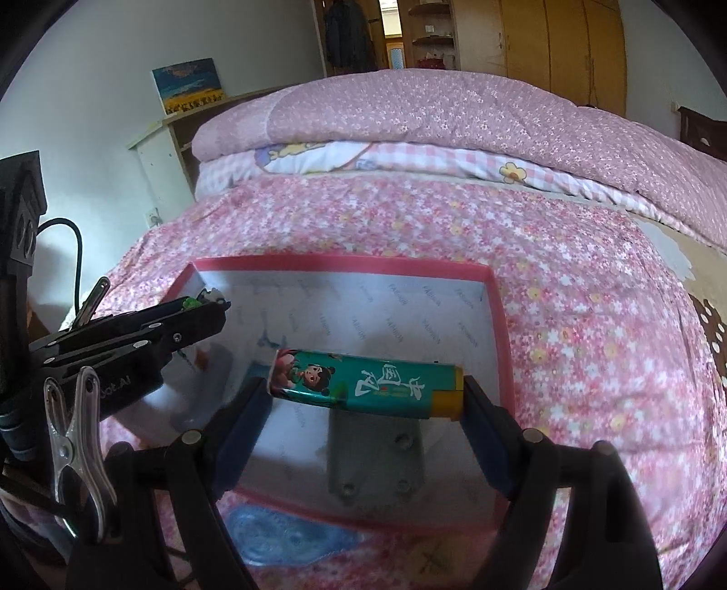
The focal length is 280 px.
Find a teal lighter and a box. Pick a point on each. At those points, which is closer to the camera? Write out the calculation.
Teal lighter: pixel (363, 385), depth: about 10.1 cm
Box: pixel (345, 263), depth: about 22.1 cm
Comparison: 10.1 < 22.1
Answer: teal lighter
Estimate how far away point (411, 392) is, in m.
0.097
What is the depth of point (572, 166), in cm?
34.0
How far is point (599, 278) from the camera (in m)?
0.216
